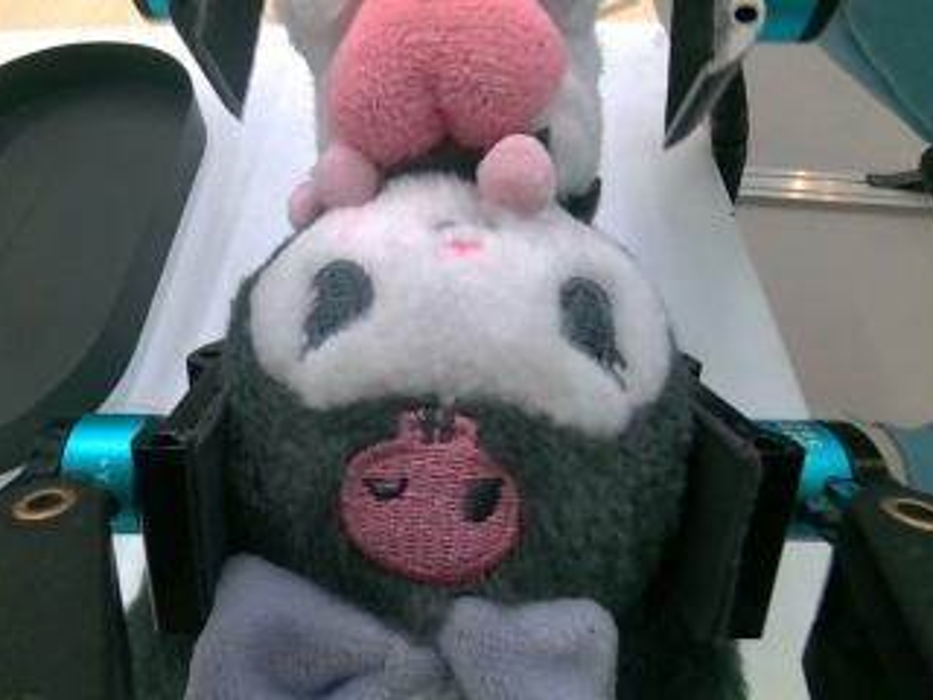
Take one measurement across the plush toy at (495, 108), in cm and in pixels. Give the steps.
True span ≈ 3.3 cm
Opposite edges: (319, 114), (599, 105)
Span in pixels = √((599 − 319)² + (114 − 105)²) = 280 px
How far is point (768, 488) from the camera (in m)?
0.064
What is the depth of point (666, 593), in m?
0.071
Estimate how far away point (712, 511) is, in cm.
6.7
